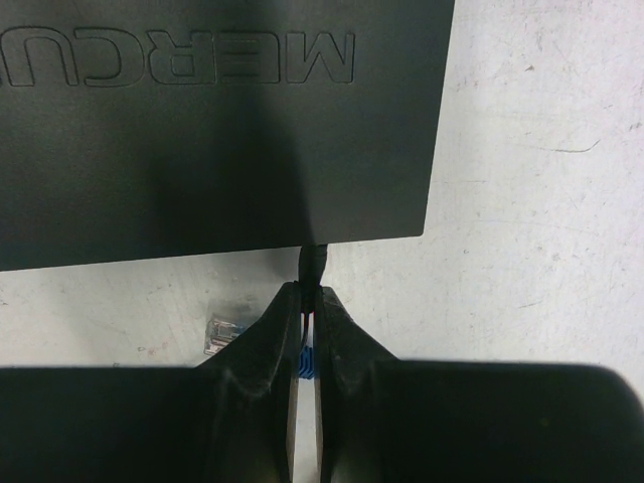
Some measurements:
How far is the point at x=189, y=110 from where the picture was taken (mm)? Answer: Its depth is about 101 mm.
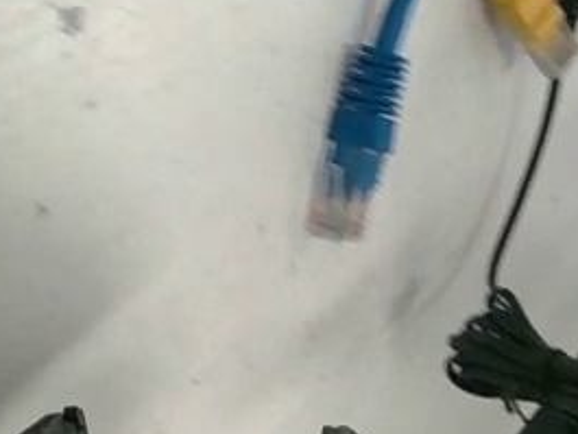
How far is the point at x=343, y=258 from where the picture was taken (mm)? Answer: Its depth is about 240 mm.
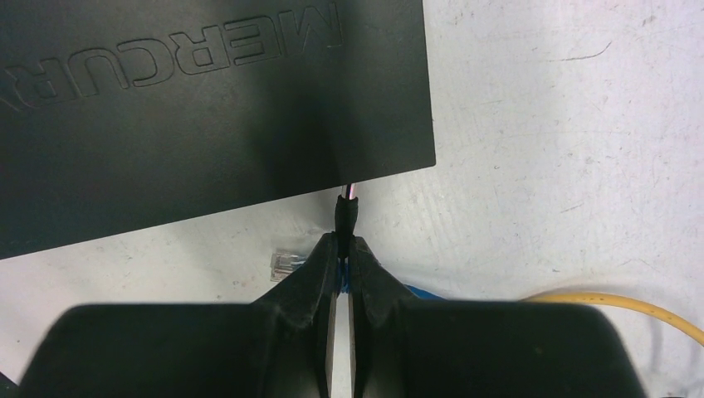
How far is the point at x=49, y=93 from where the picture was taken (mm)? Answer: Its depth is about 97 mm.
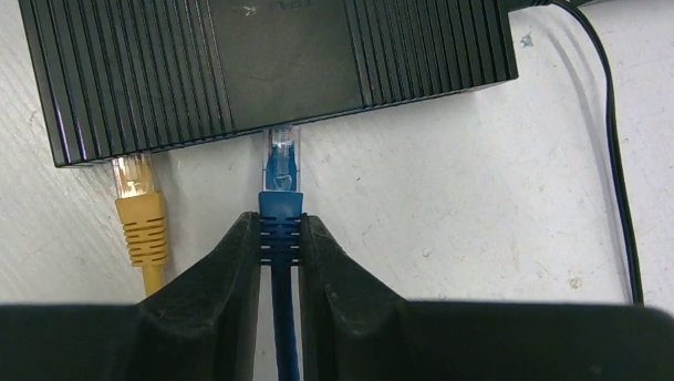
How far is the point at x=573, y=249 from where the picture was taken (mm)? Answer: Its depth is about 194 mm.
